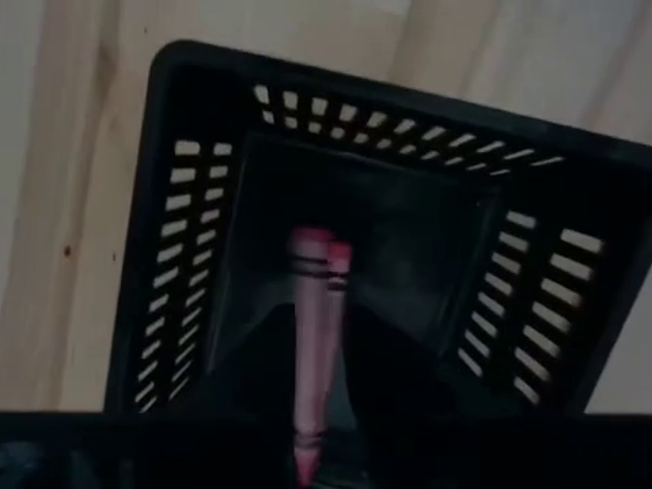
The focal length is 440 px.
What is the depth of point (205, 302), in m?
0.151
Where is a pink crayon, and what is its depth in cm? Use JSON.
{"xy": [313, 238], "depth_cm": 14.5}
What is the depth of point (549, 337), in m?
0.111
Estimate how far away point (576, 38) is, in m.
0.131
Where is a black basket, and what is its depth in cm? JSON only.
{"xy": [499, 209], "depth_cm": 13.9}
